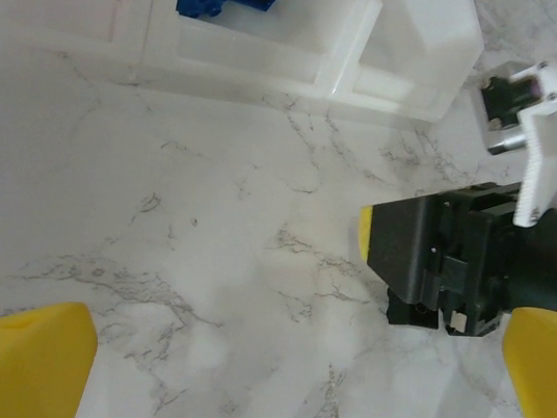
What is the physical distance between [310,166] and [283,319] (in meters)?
0.107

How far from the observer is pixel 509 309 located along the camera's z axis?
19.4cm

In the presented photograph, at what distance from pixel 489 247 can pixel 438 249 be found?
32 mm

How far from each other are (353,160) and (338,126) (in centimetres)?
2.9

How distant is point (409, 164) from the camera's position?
346 millimetres

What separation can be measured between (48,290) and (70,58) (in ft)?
0.402

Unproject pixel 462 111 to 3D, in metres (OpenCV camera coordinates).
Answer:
(0.191, -0.100, 0.408)

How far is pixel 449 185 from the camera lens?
369 millimetres

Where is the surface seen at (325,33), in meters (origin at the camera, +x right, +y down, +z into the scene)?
(0.031, -0.114, 0.261)

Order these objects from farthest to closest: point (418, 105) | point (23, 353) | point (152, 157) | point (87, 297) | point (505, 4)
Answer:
point (505, 4) > point (418, 105) > point (152, 157) > point (87, 297) > point (23, 353)

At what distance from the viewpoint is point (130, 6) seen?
0.630 feet

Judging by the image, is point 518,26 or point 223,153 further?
point 518,26

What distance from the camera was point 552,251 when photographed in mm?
174

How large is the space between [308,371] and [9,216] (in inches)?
7.25

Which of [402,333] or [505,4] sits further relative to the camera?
[505,4]

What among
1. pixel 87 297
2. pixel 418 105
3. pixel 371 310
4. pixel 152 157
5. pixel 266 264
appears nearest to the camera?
pixel 87 297

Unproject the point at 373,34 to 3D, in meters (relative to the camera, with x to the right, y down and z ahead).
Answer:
(0.085, -0.155, 0.355)

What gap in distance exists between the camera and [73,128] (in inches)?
8.45

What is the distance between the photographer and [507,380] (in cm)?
35.3

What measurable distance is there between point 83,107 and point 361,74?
17.3 cm

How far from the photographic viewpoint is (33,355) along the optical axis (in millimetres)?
78

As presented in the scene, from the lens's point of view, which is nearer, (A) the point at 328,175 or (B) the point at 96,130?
(B) the point at 96,130

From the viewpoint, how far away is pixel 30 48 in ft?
0.696
